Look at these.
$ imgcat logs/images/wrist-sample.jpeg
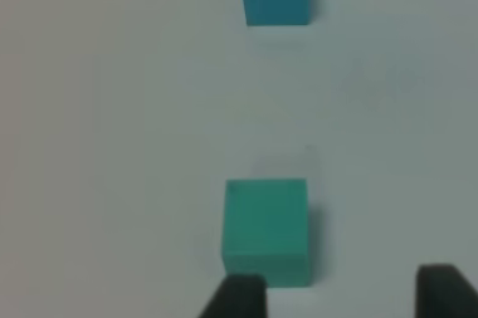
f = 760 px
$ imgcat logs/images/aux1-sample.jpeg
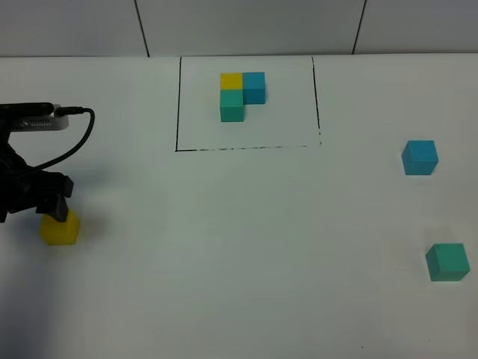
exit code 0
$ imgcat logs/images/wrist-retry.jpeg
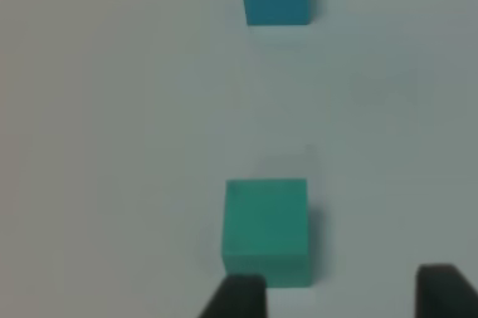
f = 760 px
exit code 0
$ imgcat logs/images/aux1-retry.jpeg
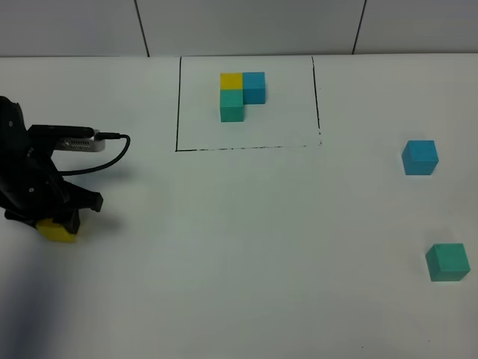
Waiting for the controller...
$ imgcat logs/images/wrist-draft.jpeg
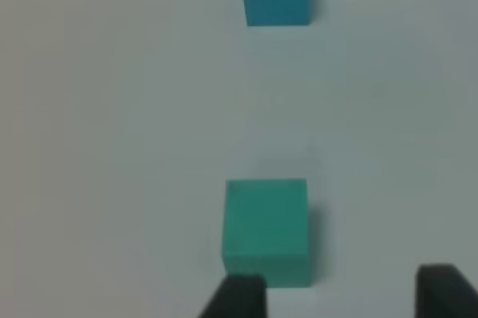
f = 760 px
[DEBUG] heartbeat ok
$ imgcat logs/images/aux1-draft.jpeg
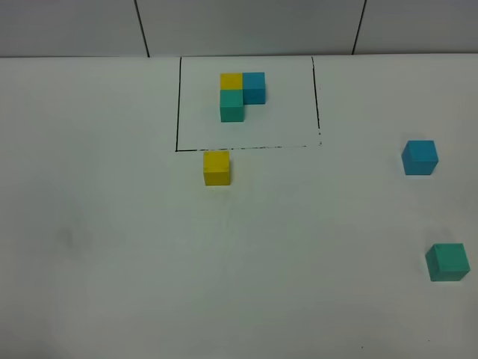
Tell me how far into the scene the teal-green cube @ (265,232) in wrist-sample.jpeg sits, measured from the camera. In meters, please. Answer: 0.352
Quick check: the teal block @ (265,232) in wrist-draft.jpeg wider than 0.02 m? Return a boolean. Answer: True
